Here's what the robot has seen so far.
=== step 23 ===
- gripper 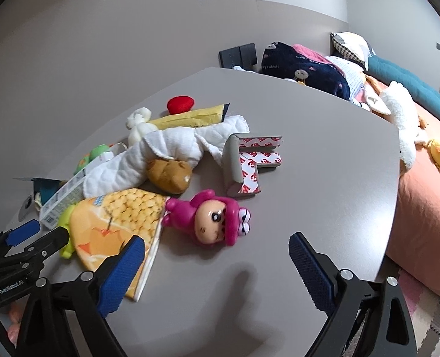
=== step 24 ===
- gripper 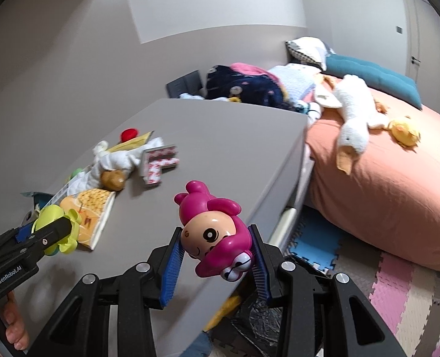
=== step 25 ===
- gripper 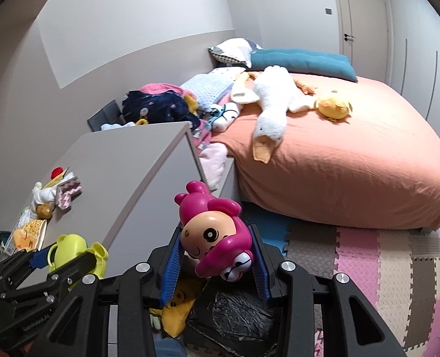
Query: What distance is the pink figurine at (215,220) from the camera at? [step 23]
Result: 12.9 centimetres
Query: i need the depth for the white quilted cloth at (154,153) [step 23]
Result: 17.6 centimetres
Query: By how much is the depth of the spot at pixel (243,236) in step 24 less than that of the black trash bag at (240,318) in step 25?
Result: 56.2 centimetres
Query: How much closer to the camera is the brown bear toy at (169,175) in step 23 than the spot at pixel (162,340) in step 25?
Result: 39.3 centimetres
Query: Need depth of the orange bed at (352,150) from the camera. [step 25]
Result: 65.7 centimetres
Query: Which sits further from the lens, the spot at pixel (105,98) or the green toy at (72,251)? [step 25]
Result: the spot at pixel (105,98)
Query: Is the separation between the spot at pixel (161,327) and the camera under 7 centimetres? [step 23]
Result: nope
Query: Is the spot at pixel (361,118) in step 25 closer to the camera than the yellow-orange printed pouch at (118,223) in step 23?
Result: nope
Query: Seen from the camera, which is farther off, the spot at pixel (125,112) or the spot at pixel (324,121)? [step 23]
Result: the spot at pixel (125,112)
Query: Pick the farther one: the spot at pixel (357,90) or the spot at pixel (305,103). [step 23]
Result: the spot at pixel (357,90)
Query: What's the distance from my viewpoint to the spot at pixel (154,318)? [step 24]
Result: 14.0 centimetres
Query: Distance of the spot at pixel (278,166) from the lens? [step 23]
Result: 19.6 centimetres
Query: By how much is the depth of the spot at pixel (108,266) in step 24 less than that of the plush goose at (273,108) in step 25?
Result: 60.9 centimetres
